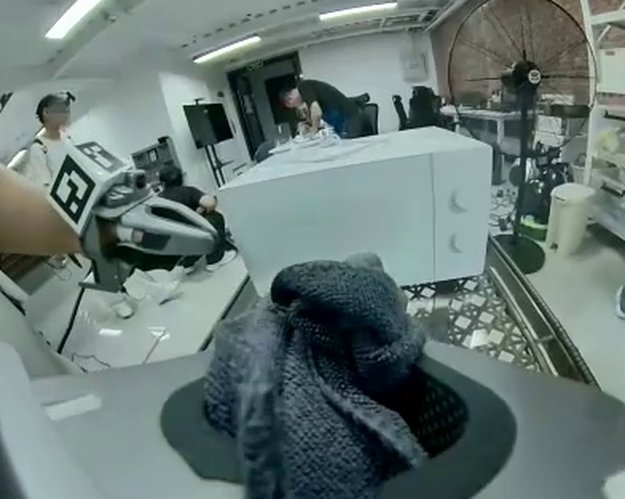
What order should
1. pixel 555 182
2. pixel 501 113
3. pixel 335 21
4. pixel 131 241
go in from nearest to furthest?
pixel 131 241 → pixel 555 182 → pixel 501 113 → pixel 335 21

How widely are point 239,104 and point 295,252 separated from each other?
18.499 ft

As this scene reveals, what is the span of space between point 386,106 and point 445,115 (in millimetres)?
1958

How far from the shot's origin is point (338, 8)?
2537 millimetres

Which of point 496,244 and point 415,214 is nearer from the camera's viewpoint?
point 415,214

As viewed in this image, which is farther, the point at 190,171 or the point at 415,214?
the point at 190,171

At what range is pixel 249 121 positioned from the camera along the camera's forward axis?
4920 mm

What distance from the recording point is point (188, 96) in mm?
3604

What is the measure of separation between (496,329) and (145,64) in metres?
4.72

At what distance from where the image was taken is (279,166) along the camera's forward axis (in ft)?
1.45

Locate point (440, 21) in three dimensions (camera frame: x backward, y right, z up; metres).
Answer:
(-2.722, 2.166, 3.993)

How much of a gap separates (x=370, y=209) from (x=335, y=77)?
512.5 centimetres

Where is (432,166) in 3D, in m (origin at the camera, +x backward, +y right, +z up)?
(-0.300, 0.170, 0.116)

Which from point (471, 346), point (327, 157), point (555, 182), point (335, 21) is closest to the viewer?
point (471, 346)

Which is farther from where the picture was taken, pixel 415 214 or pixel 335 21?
pixel 335 21

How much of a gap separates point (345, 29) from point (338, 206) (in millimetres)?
5210

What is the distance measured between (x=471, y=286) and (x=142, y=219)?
0.52 metres

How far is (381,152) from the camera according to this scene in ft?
1.16

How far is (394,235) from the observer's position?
0.37 meters

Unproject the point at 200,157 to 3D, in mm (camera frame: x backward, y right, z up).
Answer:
(-3976, -2055, 1601)

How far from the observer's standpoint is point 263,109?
4.77m

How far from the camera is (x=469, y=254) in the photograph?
0.36m

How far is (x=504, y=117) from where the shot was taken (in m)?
1.74
